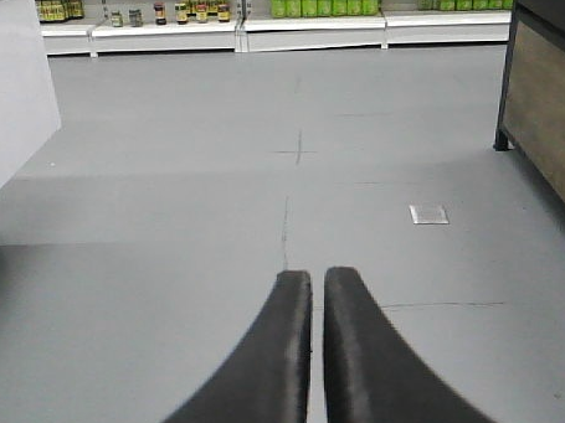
camera-to-point (x=452, y=419) distance: 0.2 ft
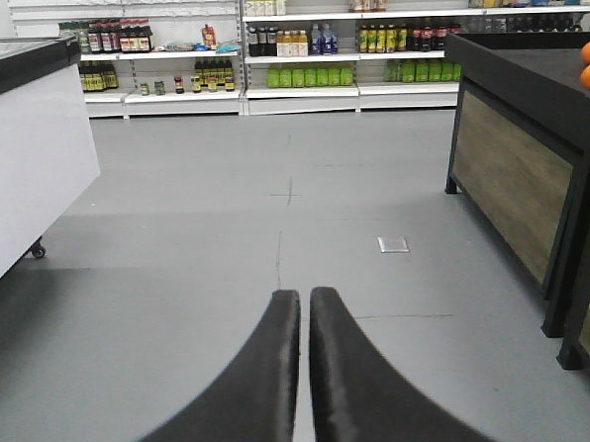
camera-to-point (x=127, y=14) distance: 13.0 ft
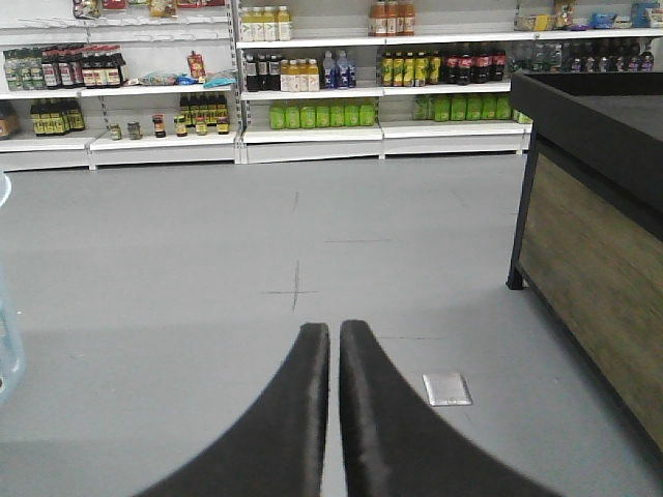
camera-to-point (x=108, y=325) distance: 5.8 ft
